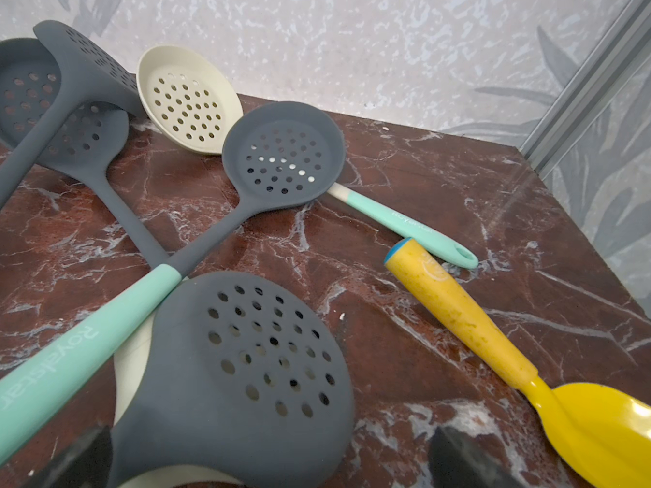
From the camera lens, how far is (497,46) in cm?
41.8

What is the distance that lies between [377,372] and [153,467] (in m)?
0.132

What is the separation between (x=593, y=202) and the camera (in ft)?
1.415

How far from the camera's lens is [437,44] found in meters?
0.412

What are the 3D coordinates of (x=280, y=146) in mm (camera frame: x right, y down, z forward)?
(-42, -81, 289)

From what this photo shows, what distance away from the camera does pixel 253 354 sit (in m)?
0.131

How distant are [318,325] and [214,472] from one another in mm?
87

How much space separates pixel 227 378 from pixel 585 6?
1.639 feet

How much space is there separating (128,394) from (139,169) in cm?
20.2

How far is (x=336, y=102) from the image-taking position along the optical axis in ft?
1.454

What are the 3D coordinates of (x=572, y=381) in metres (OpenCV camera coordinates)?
(0.152, 0.082, 0.235)

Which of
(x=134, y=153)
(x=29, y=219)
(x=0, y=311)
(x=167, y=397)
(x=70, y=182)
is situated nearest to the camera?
(x=167, y=397)

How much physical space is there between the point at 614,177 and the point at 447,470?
0.439 meters

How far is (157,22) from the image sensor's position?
36.2 cm

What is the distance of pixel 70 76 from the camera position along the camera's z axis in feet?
0.731

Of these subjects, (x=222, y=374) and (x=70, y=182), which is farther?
(x=70, y=182)

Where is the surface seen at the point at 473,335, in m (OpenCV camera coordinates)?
(0.086, 0.052, 0.214)

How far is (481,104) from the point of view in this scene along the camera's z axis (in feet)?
1.512

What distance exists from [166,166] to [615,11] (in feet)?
1.591

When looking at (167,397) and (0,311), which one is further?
(0,311)

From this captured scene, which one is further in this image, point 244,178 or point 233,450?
point 244,178

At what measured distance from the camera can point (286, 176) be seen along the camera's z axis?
0.918 ft

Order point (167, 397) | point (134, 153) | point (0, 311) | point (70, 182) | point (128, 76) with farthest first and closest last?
point (128, 76)
point (134, 153)
point (70, 182)
point (0, 311)
point (167, 397)
